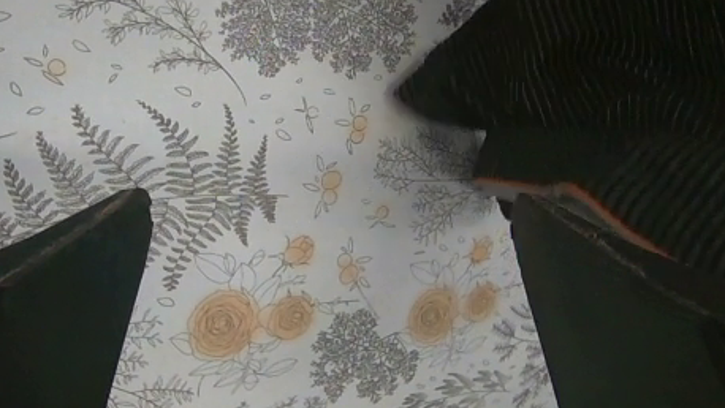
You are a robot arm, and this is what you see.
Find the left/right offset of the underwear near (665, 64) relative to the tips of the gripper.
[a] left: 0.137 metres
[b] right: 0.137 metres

b

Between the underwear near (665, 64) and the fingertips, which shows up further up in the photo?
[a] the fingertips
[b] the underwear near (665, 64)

b

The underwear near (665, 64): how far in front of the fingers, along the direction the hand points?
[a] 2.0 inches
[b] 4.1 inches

b

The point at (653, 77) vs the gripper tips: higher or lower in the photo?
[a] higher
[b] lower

a

